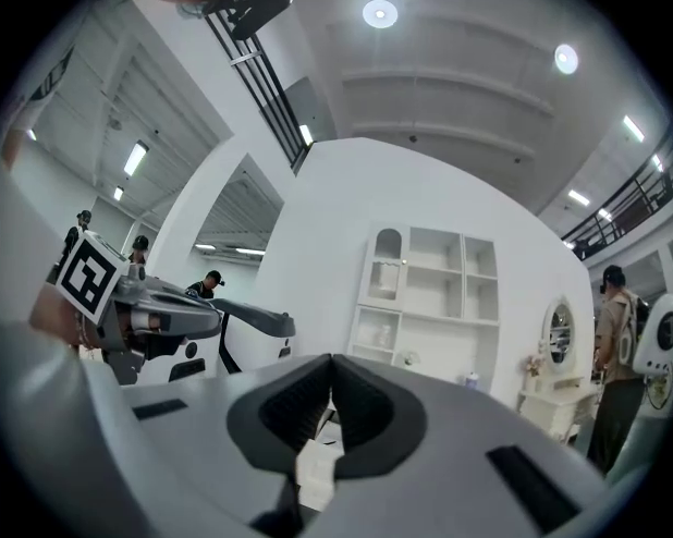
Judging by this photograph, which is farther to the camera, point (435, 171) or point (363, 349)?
point (435, 171)

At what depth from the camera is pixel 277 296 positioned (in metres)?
1.496

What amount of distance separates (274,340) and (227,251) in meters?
4.644

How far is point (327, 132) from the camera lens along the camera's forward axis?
355.3cm

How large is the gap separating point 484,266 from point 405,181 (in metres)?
1.198

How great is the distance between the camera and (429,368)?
100.8 centimetres

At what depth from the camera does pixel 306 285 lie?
146.1 centimetres

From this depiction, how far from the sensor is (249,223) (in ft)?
10.117

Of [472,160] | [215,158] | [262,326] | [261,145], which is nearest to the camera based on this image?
[262,326]

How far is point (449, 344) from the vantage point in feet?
3.387

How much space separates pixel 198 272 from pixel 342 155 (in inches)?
241.67

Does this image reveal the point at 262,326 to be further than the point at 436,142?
No

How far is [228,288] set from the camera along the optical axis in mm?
4435

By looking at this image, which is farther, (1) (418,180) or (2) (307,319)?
(1) (418,180)

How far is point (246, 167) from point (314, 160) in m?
1.073

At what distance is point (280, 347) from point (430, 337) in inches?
42.05

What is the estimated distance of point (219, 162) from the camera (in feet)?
3.399

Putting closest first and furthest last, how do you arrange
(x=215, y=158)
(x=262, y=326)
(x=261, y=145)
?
1. (x=262, y=326)
2. (x=215, y=158)
3. (x=261, y=145)

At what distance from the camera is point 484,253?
107.0cm

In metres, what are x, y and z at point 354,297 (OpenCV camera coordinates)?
(0.147, 0.236, 1.323)

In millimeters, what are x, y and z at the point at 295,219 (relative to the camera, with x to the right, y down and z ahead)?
(-459, -561, 1784)

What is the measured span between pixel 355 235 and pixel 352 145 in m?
1.635

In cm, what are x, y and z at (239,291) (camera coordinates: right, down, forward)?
(-279.9, 63.3, 428.4)
